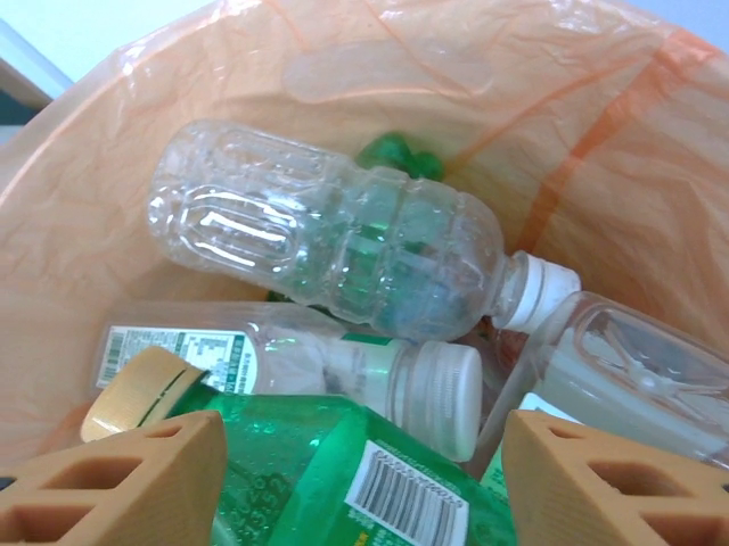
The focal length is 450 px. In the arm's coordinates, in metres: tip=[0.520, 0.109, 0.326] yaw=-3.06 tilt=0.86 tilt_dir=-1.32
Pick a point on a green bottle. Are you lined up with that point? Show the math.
Green bottle: pixel (343, 484)
Where the gripper would land, going straight down: (384, 435)
Offset right in the image: about -0.009 m
Offset up in the image: about -0.011 m
Image right, in the arm's axes = (cos(yaw), sin(yaw)) = (cos(-3.06), sin(-3.06)) = (-0.997, -0.082)
Image up, in the arm's axes = (-sin(yaw), cos(yaw)) = (0.082, -0.997)
Move = offset right * image right + offset up * image up = -0.009 * (-0.997, -0.082) + (-0.011) * (0.082, -0.997) = (0.008, 0.012) m
Goal = tip + move = (0.520, 0.109) + (0.008, 0.012) = (0.528, 0.121) m
Length of the move = sqrt(0.008^2 + 0.012^2) = 0.014 m
Lined up (within 0.02 m)? 0.014 < 0.02, so yes
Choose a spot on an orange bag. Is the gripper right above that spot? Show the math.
Orange bag: pixel (592, 125)
Where the gripper would land, going straight down: (384, 435)
Offset right in the image: about 0.075 m
Offset up in the image: about 0.104 m
Image right, in the arm's axes = (cos(yaw), sin(yaw)) = (cos(-3.06), sin(-3.06)) = (-0.997, -0.082)
Image up, in the arm's axes = (-sin(yaw), cos(yaw)) = (0.082, -0.997)
Move = offset right * image right + offset up * image up = 0.075 * (-0.997, -0.082) + 0.104 * (0.082, -0.997) = (-0.066, -0.110) m
Goal = tip + move = (0.520, 0.109) + (-0.066, -0.110) = (0.454, -0.001) m
Length of the move = sqrt((-0.066)^2 + (-0.110)^2) = 0.128 m
Lined up (within 0.02 m)? 0.128 >= 0.02, so no
